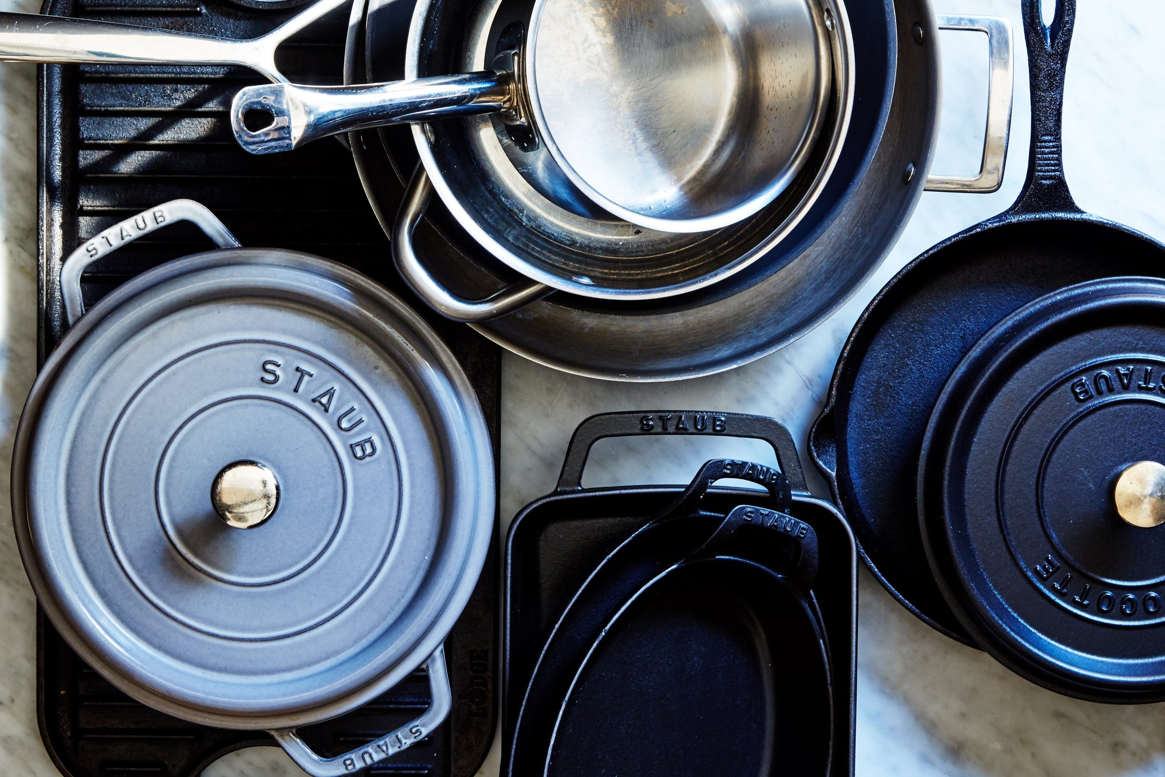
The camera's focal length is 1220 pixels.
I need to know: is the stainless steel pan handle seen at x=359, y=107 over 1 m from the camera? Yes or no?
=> No
